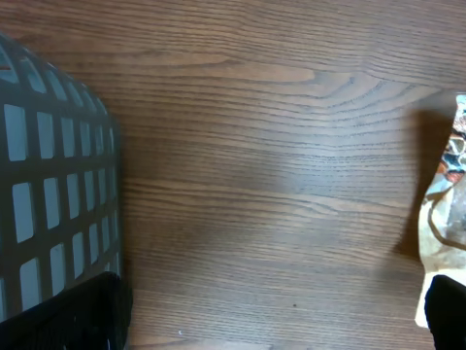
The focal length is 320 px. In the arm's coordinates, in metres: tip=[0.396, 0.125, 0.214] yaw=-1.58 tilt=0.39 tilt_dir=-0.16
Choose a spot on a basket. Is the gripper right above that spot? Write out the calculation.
Basket: pixel (23, 185)
Spot straight below the gripper: (261, 195)
Offset right in the image ~ -0.112 m
Offset up in the image ~ 0.024 m
Image right, in the arm's axes = (cos(yaw), sin(yaw)) = (cos(-1.58), sin(-1.58)) = (-0.009, -1.000)
Image up, in the arm's axes = (-sin(yaw), cos(yaw)) = (1.000, -0.009)
Move = offset right * image right + offset up * image up = -0.112 * (-0.009, -1.000) + 0.024 * (1.000, -0.009) = (0.025, 0.112) m
Target = tip + move = (0.396, 0.125) + (0.025, 0.112) = (0.421, 0.237) m
Distance to move = sqrt(0.025**2 + 0.112**2) = 0.115 m
Lined up (within 0.02 m)? 0.115 >= 0.02, so no
